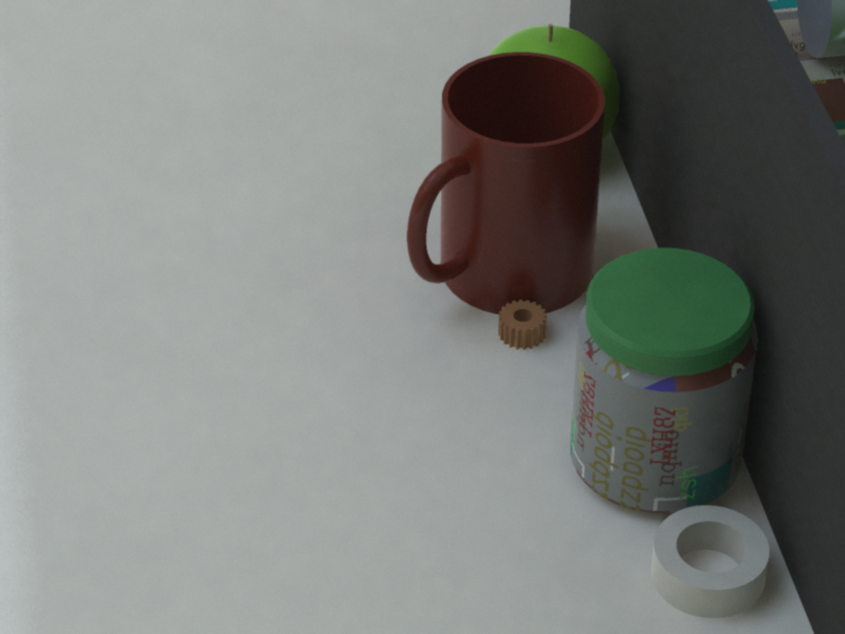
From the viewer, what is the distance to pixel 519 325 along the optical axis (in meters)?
1.150

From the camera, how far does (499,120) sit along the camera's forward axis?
1.187 m

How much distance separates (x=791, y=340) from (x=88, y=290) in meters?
0.392

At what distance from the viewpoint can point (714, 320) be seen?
101.4 centimetres

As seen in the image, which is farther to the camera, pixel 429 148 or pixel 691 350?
pixel 429 148

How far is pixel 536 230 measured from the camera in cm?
113.7

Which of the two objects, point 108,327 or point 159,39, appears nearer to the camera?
point 108,327

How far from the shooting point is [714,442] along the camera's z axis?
1.037 meters

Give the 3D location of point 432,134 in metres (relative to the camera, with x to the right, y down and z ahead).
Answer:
(0.006, -0.105, 1.294)

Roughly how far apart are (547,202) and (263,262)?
0.170 meters

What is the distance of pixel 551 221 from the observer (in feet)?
3.727

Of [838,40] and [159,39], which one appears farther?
[159,39]

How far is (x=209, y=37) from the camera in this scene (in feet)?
4.488

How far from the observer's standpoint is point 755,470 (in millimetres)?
1076

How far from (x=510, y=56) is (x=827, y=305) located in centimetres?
28.7

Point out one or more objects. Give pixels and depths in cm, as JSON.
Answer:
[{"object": "jar", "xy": [663, 379], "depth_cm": 100.9}, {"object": "gear", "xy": [522, 324], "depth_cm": 115.0}]

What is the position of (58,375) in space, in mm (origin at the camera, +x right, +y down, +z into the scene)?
(-184, 30, 1140)

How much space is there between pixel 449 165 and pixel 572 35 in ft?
0.543
